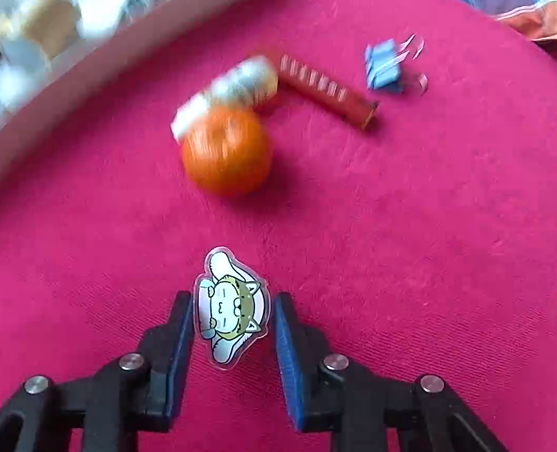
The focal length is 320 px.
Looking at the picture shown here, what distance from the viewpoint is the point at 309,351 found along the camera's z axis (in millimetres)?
86

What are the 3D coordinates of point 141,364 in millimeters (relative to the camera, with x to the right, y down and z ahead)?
(-33, 35, 70)

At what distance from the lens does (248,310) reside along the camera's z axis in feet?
0.39

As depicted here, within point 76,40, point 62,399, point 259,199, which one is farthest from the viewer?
point 76,40

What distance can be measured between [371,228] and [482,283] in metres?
0.07

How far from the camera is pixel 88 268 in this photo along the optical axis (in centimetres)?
13.5

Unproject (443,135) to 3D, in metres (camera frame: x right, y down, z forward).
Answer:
(0.096, -0.050, 0.163)

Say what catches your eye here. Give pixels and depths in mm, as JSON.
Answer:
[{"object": "flat cat-shaped charm", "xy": [231, 314], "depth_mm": 116}, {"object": "mandarin", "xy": [227, 150], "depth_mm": 118}]

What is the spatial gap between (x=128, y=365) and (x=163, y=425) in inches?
0.72

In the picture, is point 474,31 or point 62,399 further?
point 474,31

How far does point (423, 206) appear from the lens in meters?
0.15

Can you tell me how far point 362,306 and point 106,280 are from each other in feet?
0.39

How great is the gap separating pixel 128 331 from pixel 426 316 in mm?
137

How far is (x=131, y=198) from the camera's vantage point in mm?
146

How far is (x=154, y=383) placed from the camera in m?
0.07

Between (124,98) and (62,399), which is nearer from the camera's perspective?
(62,399)

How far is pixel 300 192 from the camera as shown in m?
0.15

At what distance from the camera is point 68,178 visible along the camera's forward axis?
0.483 feet
